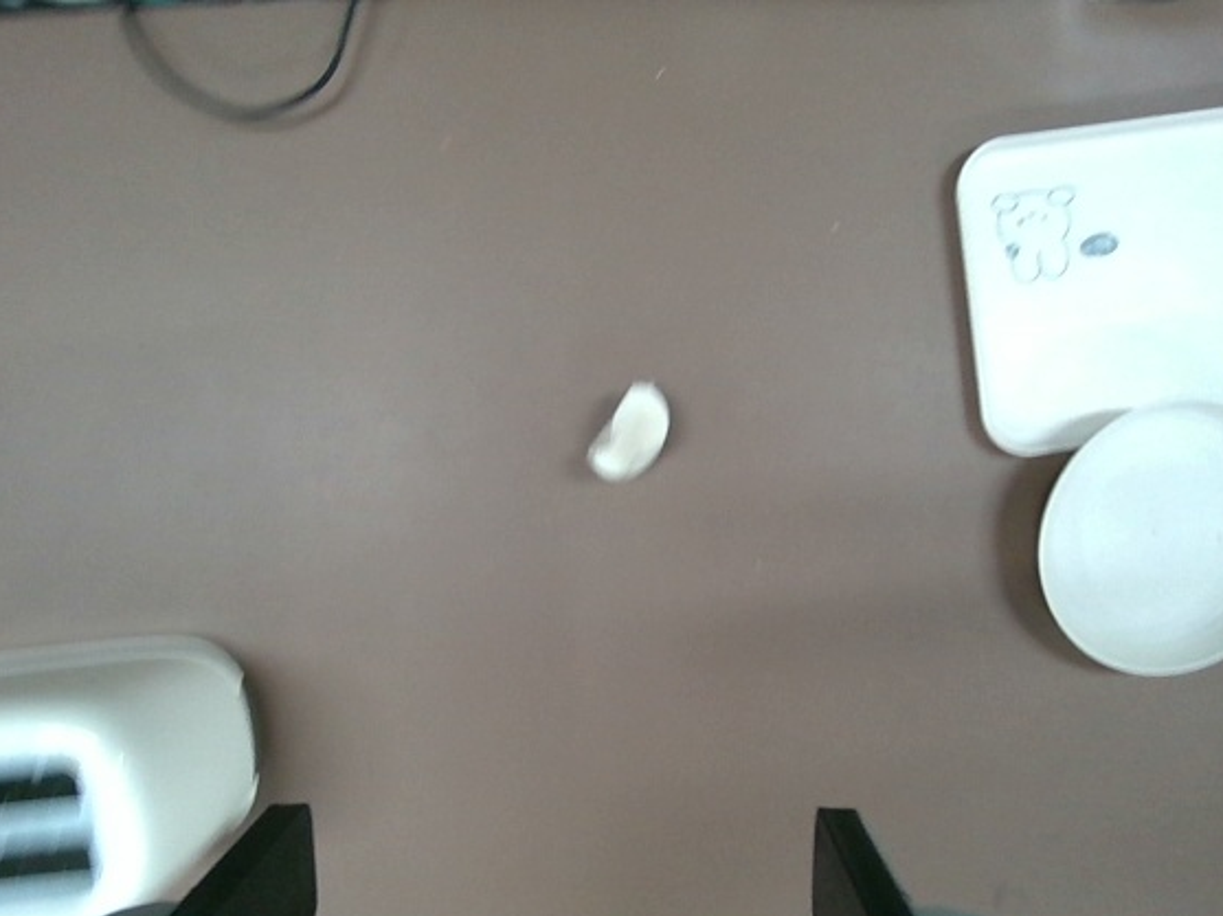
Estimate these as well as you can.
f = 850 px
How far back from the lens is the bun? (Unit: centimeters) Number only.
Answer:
57.9
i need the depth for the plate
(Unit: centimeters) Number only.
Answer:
62.5
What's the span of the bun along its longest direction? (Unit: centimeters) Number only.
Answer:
7.2
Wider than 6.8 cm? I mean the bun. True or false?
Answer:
false
